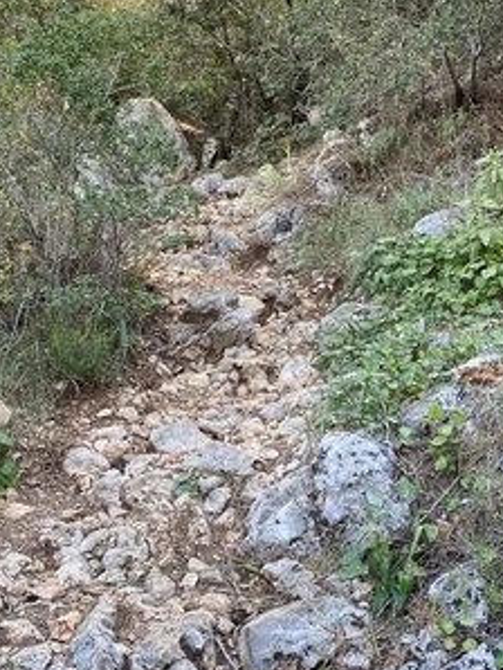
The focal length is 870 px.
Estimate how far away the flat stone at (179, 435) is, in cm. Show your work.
Edges: (150, 445), (203, 432)
Actual span ≈ 20.1 cm
Span in the image = √((203 − 150)² + (445 − 432)²) = 55 px
Depth = focal length × actual span / span in the image = 870 × 20.1 / 55 = 317.9 cm
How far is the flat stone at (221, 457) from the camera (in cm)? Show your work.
Edges: (188, 460), (253, 471)
Actual span ≈ 22.4 cm
Span in the image = √((253 − 188)² + (471 − 460)²) = 66 px
Depth = focal length × actual span / span in the image = 870 × 22.4 / 66 = 295.3 cm
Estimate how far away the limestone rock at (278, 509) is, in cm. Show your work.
Edges: (308, 469), (250, 557)
Actual span ≈ 30.5 cm
Span in the image = √((308 − 250)² + (557 − 469)²) = 105 px
Depth = focal length × actual span / span in the image = 870 × 30.5 / 105 = 252.7 cm
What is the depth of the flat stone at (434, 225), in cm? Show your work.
Edges: (412, 232), (463, 213)
Actual span ≈ 25.1 cm
Span in the image = √((463 − 412)² + (232 − 213)²) = 54 px
Depth = focal length × actual span / span in the image = 870 × 25.1 / 54 = 404.4 cm
